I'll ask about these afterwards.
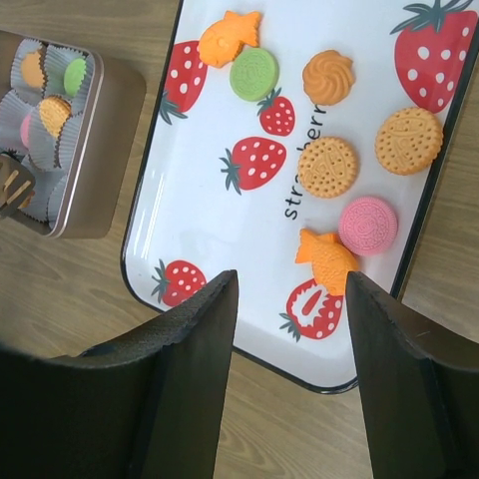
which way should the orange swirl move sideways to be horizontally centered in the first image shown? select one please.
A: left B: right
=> A
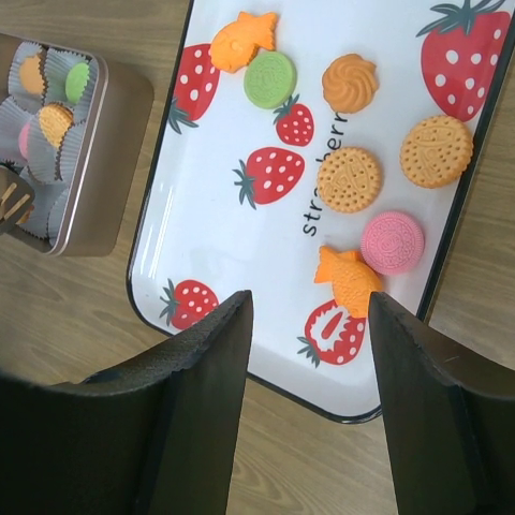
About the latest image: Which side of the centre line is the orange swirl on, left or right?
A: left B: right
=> B
